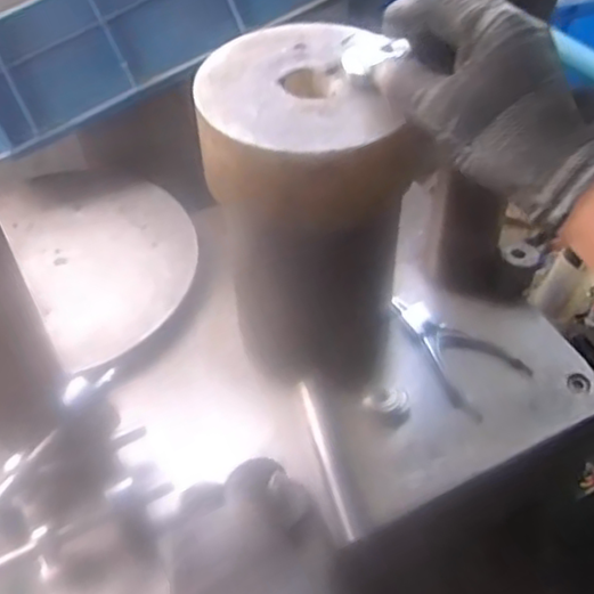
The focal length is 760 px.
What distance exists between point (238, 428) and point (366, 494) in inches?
4.85

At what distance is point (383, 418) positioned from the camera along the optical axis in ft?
1.952

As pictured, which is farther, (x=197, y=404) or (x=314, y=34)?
(x=197, y=404)

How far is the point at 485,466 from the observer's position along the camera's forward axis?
56.7 centimetres

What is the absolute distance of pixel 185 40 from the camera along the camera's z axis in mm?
719

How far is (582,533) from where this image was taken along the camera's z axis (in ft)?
2.711

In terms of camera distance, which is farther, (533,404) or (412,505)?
(533,404)

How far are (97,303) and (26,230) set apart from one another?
4.84 inches

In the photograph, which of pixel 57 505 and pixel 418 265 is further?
pixel 418 265

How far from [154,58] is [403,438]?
16.56 inches

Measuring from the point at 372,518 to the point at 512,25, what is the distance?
334mm

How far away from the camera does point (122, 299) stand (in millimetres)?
659

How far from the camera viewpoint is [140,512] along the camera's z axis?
1.675 ft

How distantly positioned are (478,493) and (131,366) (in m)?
0.290

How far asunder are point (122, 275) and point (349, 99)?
0.299 m

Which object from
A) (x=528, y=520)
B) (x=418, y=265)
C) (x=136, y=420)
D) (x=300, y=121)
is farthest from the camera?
(x=528, y=520)

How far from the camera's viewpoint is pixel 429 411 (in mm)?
601

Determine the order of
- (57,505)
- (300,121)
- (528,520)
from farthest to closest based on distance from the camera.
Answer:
(528,520) → (57,505) → (300,121)

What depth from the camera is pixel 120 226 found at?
71.8cm

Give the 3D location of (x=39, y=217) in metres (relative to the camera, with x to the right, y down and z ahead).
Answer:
(-0.248, -0.077, 0.730)

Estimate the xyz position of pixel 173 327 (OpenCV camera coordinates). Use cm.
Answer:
(-10.5, 2.6, 64.8)

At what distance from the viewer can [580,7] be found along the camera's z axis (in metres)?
0.836

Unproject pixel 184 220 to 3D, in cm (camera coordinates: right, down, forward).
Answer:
(-10.6, -7.2, 71.1)
